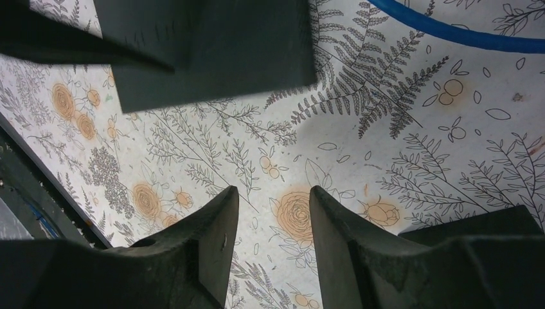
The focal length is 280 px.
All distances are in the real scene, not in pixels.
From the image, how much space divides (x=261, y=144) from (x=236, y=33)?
7.7 centimetres

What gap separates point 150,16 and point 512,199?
0.791ft

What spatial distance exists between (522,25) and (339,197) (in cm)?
12.8

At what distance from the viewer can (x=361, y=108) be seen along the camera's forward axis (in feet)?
0.546

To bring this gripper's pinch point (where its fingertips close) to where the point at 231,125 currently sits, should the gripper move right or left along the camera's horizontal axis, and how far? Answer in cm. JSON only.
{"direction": "left", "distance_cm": 3.2}

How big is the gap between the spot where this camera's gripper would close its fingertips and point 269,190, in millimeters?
64

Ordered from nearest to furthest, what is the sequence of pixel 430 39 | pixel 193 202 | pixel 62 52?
pixel 62 52
pixel 430 39
pixel 193 202

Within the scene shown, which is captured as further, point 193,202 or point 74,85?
point 74,85

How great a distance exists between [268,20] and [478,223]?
160mm

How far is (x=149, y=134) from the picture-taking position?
25.5 cm

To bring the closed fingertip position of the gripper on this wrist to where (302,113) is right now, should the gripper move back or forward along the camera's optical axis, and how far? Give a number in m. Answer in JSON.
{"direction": "forward", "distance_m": 0.034}

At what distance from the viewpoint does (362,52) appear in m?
0.158

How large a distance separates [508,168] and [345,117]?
88 mm

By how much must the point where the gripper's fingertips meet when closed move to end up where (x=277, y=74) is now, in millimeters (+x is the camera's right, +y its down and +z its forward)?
(2, -65, 8)

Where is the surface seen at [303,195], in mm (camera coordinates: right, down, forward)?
(21, 27, 200)

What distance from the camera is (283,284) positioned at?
23.3cm

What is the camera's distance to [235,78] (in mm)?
170

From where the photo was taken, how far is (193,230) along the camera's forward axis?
0.086 meters

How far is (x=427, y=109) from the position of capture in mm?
151

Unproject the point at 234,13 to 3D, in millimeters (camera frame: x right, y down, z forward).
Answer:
(-24, -83, 160)

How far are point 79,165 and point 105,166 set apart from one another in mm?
51

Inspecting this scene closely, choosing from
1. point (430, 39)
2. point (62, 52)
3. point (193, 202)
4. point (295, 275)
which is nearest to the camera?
point (62, 52)

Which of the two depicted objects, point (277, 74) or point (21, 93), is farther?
point (21, 93)

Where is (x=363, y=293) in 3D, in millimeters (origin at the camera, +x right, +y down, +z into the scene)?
(19, 30, 60)

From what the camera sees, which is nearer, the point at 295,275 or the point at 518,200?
the point at 518,200

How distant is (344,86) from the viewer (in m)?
0.167

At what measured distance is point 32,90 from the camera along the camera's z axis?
0.325 m
